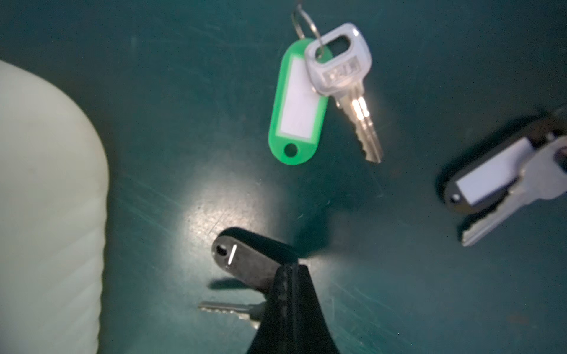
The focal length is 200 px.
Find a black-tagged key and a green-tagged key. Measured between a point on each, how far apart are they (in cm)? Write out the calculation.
Black-tagged key: pixel (245, 260), depth ≈ 9.8 cm
Green-tagged key: pixel (294, 107), depth ≈ 8.5 cm
Difference in the image plane ≈ 7.1 cm
Depth difference = 9.8 - 8.5 = 1.3 cm
Straight-line distance = sqrt(difference in the image plane^2 + depth difference^2) = sqrt(7.1^2 + 1.3^2) = 7.2 cm
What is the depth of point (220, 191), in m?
0.10
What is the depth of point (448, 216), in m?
0.09
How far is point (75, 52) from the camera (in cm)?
9.2
